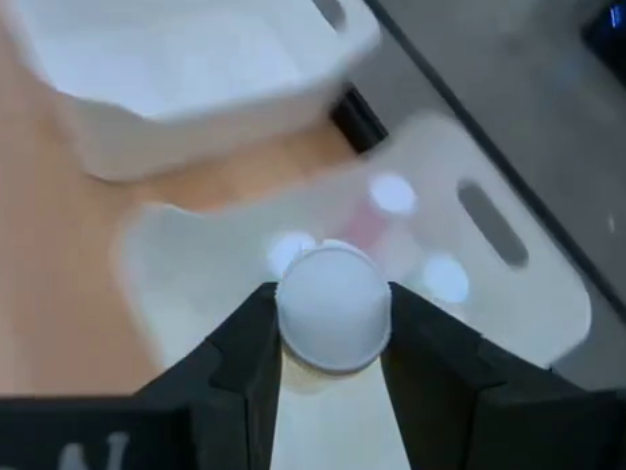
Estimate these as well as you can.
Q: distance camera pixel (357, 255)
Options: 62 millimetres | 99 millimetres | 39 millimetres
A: 99 millimetres
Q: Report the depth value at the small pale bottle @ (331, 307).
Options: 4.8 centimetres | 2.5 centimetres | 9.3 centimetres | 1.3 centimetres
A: 9.3 centimetres
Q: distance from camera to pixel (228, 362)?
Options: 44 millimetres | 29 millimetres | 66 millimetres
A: 66 millimetres
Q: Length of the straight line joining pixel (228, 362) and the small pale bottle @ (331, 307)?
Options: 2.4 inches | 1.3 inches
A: 1.3 inches
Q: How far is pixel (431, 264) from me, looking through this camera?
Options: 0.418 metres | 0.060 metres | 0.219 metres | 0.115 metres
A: 0.219 metres
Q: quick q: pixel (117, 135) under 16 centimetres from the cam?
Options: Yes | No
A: No
